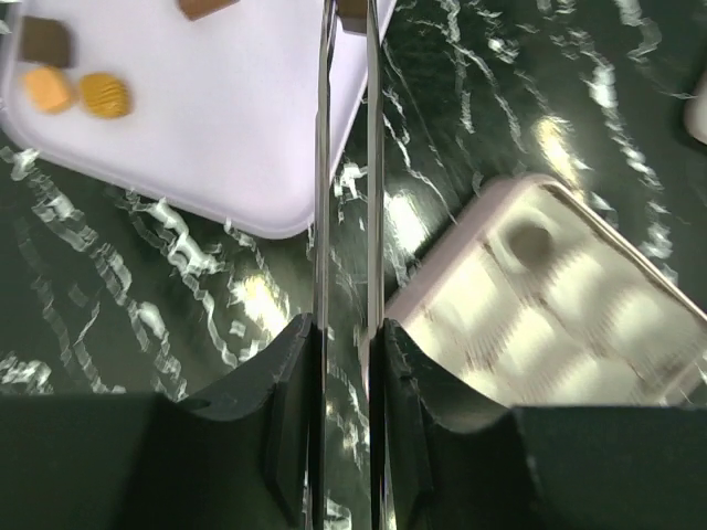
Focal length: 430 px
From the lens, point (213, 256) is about 31.4cm away.
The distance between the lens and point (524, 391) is 31.2cm.
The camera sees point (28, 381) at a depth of 32.5cm.
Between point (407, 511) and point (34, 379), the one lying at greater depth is point (34, 379).
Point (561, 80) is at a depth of 30.1cm.
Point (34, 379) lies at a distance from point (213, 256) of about 17.0cm.
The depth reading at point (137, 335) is 32.2cm.
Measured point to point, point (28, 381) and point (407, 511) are 36.1cm apart.
